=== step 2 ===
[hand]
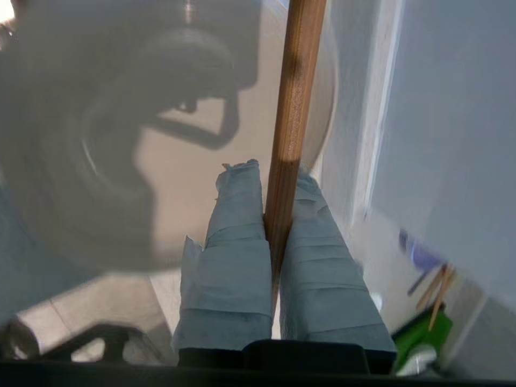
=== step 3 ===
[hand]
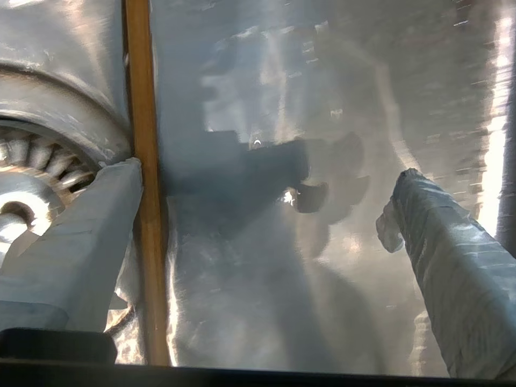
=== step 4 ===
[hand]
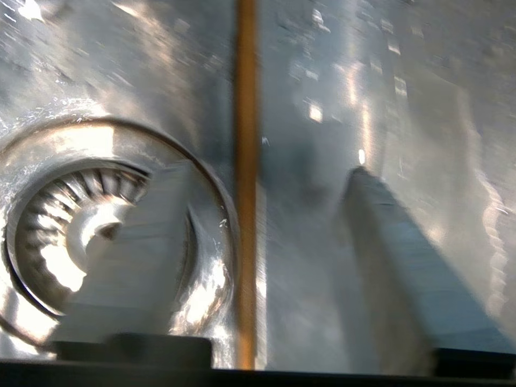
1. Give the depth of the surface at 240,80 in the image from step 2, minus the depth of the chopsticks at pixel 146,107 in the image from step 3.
3.8 inches
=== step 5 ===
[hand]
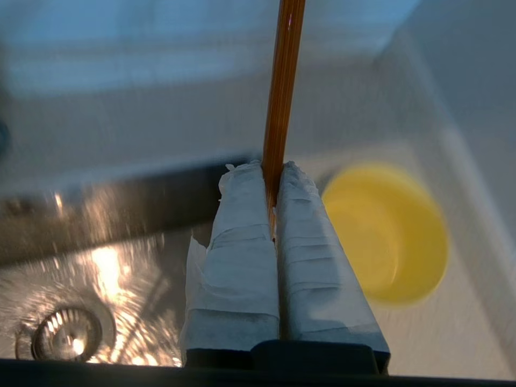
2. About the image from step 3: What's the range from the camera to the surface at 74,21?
about 4.9 inches
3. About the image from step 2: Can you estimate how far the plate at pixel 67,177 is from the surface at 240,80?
about 5.1 inches
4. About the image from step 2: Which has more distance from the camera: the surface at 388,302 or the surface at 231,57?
the surface at 388,302
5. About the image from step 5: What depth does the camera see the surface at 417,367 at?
about 12.4 inches
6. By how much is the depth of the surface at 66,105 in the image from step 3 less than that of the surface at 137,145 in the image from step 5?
6.9 inches
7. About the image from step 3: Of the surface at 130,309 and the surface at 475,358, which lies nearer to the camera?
the surface at 475,358
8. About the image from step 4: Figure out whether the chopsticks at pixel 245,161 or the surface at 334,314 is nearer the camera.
the chopsticks at pixel 245,161
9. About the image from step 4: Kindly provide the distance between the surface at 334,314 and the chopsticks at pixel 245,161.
about 3.6 inches
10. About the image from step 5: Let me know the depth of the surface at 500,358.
about 13.2 inches
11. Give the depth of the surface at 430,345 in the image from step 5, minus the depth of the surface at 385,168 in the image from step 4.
6.3 inches
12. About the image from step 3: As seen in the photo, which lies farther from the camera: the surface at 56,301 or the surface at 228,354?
the surface at 228,354
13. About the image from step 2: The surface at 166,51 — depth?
about 8.2 inches
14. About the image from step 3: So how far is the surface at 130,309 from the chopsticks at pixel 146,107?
about 3.5 inches
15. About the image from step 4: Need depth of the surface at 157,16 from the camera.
about 5.6 inches
